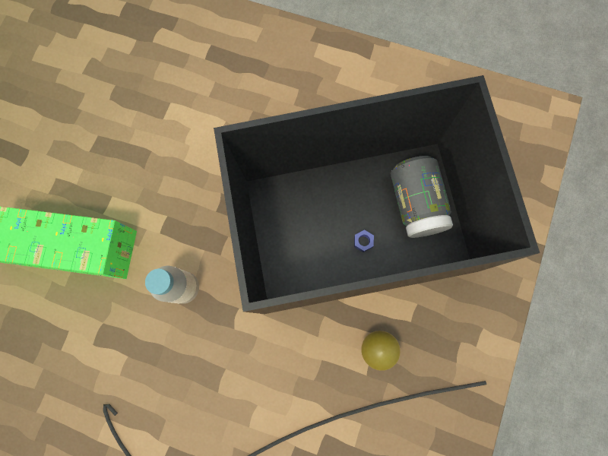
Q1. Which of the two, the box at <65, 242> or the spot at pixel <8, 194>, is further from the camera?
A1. spot at pixel <8, 194>

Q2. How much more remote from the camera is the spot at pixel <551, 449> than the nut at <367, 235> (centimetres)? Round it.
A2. 71

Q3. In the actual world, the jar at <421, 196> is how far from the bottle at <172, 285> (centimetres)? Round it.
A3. 33

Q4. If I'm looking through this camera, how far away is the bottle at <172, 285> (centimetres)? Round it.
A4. 51

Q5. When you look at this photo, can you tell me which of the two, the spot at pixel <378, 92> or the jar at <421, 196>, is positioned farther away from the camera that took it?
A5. spot at pixel <378, 92>

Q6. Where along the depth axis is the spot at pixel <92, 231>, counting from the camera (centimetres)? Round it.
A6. 55

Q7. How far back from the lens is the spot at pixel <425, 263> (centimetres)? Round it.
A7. 59

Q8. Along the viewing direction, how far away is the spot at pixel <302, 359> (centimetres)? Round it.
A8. 57

